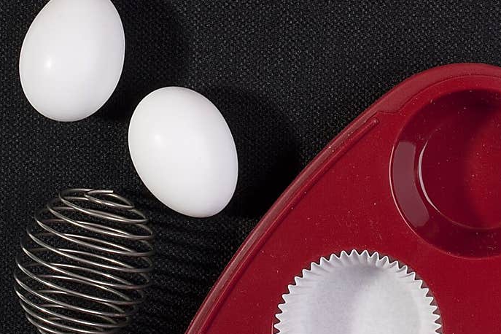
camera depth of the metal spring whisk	0.562 meters
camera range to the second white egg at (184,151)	0.510 meters
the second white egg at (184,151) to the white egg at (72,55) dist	0.059 meters
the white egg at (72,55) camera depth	0.515 meters
